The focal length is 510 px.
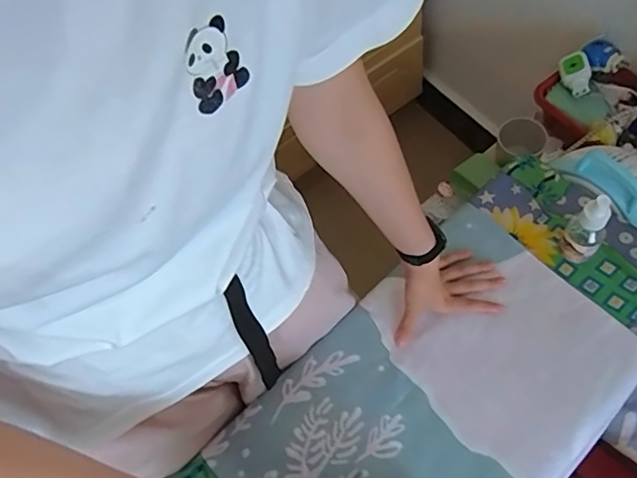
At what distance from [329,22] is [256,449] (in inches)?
18.29

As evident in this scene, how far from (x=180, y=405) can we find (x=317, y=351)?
17.4 cm

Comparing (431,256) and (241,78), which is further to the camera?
(431,256)

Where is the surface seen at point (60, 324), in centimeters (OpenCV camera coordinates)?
(-17.3, 6.1, 37.7)

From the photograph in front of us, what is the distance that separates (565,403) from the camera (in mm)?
548

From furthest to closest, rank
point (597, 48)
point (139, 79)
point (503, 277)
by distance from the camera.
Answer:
1. point (597, 48)
2. point (503, 277)
3. point (139, 79)

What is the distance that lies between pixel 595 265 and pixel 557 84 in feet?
1.429

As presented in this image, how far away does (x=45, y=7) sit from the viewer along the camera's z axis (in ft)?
0.738

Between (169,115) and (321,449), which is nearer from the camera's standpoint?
(169,115)

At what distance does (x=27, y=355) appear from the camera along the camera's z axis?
0.388m

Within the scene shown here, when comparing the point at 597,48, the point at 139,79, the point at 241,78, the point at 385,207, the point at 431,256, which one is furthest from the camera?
the point at 597,48

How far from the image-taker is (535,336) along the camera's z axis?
58.8 centimetres

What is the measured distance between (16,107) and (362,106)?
236mm

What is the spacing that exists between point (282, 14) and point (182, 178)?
107 millimetres

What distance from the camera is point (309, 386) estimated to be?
616 mm

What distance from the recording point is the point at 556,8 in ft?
3.425

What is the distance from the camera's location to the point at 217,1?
26.0 centimetres

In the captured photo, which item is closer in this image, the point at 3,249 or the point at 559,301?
the point at 3,249

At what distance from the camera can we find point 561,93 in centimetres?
90.6

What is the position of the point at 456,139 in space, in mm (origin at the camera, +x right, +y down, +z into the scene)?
(408, -290, 1489)

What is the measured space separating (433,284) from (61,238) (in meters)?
0.411

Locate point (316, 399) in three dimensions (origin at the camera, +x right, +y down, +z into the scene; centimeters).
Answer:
(0.0, 19.3, 60.6)

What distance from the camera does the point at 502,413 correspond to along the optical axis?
0.554 meters
